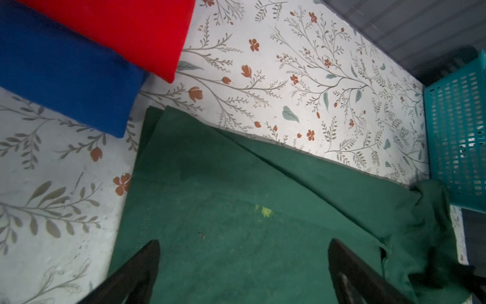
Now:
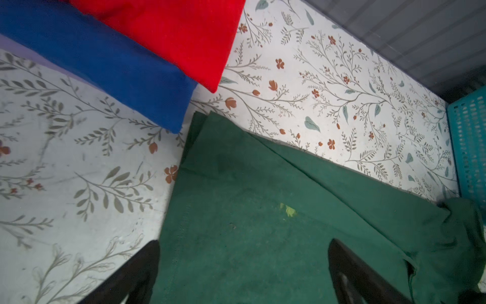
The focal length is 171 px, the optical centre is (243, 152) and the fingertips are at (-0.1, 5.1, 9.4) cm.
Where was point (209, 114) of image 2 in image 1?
[165, 109]
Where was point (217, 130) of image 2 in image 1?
[175, 129]
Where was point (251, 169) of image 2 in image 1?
[221, 171]
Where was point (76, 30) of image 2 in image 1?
out of view
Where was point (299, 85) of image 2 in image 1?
[277, 70]
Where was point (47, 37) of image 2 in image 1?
out of view
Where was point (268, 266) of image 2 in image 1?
[243, 272]
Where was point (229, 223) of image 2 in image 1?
[197, 233]
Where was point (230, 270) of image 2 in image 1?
[200, 283]
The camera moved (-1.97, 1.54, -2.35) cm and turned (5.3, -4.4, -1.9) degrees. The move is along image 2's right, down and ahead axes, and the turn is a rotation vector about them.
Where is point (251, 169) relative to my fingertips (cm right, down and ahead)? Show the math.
In image 1: (221, 171)
Lens distortion: small
With the camera's turn undone = (221, 171) rotated by (-5.3, 4.4, 1.9) degrees = (233, 187)
Disparity in x = 233 − 251 = -18 px
Pixels from centre = 233 − 243 = -10 px
Depth = (focal length × move right − pixels from centre × move ahead) ÷ disparity = (171 × (-1.97) − (-10) × (-2.35)) ÷ (-18) = (-336.87 − 23.5) ÷ (-18) = -360.37 ÷ (-18) = 20.0 cm
Right of the camera = (x − centre x) × depth ÷ focal length = (251 − 243) × 20.0 ÷ 171 = 0.9 cm
Down from the camera = (y − centre y) × depth ÷ focal length = (169 − 152) × 20.0 ÷ 171 = 2.0 cm
Offset = (right, down, depth) − fingertips = (0.9, 2.0, 20.0) − (-0.1, 5.1, 9.4) = (1.0, -3.1, 10.6) cm
Between the fingers? no
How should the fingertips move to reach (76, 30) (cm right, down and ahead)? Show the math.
In image 1: out of view, so can't triangulate
Depth ≈ 12.3 cm
Right of the camera ≈ -12.0 cm
Down from the camera ≈ -8.2 cm
Offset = (right, down, depth) − fingertips = (-12.0, -8.2, 12.3) − (-0.1, 5.1, 9.4) = (-11.9, -13.3, 2.9) cm
Between the fingers? no
